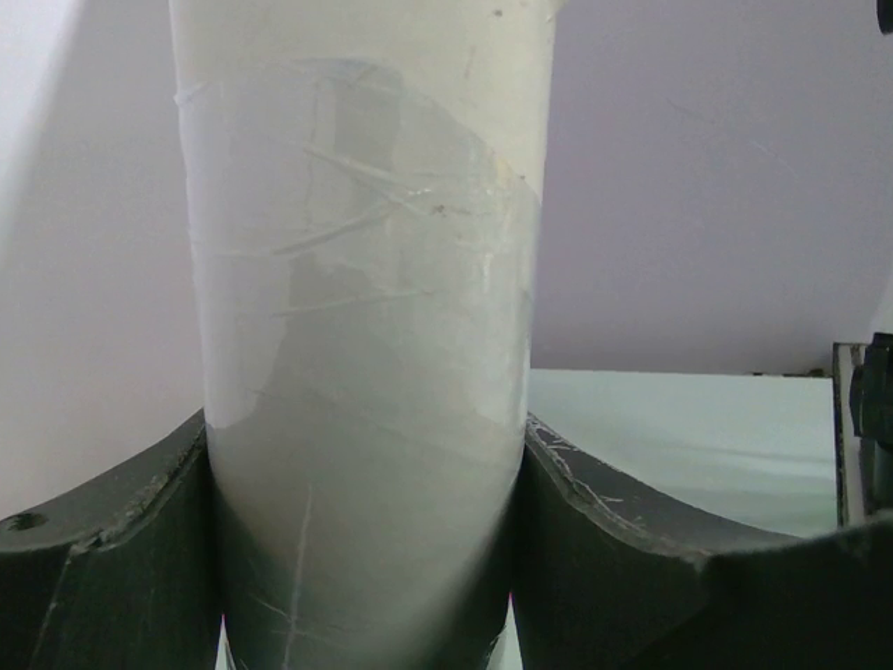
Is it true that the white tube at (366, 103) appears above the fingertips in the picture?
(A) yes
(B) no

A

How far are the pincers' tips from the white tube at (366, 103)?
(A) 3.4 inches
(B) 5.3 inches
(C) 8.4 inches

A

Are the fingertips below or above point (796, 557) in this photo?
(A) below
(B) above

B

